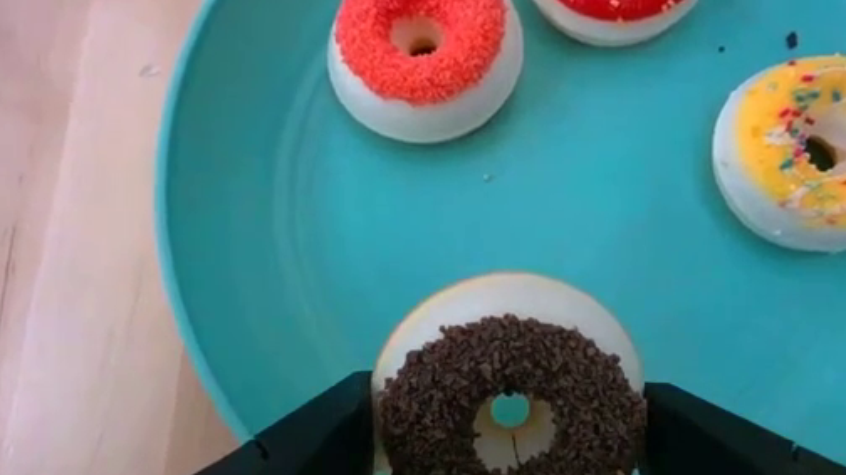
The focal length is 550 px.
How much must you move, and which ways, to put your fingers on the yellow donut at (835, 104)? (in inches) right 3.0 inches / up 2.2 inches / forward 1.5 inches
wrist cam: the dark brown donut at (496, 356) above or below the jaws' center line, how far
(in inches) up 0.7 inches
The teal plate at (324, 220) is on the left or the right of the end effector? left
How far forward until the jaws are level with the teal plate? (in inches) 1.7 inches
Gripper vs the teal plate in the camera picture: move up or move down to point straight at it? up
